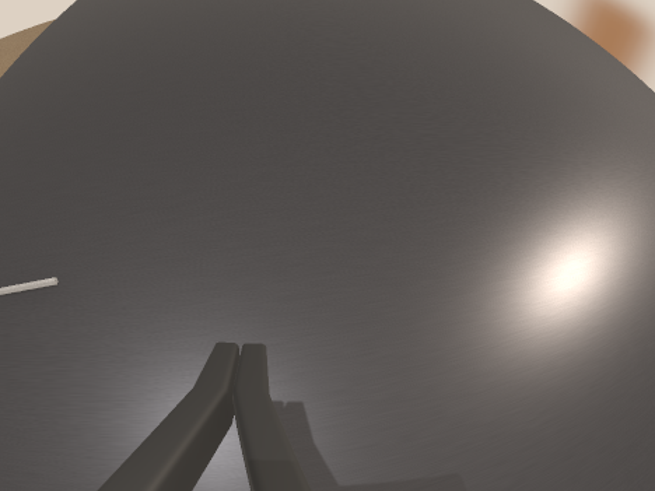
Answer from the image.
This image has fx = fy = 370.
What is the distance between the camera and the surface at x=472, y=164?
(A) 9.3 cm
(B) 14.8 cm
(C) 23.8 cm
(C) 23.8 cm
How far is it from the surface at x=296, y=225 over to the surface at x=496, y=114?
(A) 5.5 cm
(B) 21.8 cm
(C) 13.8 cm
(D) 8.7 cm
(B) 21.8 cm
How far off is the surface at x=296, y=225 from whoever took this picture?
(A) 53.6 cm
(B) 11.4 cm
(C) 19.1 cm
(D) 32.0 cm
(C) 19.1 cm
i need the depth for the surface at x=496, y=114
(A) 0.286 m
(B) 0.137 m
(A) 0.286 m
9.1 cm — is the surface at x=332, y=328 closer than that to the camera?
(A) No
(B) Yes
(A) No
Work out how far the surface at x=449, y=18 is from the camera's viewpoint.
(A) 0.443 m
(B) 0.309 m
(A) 0.443 m
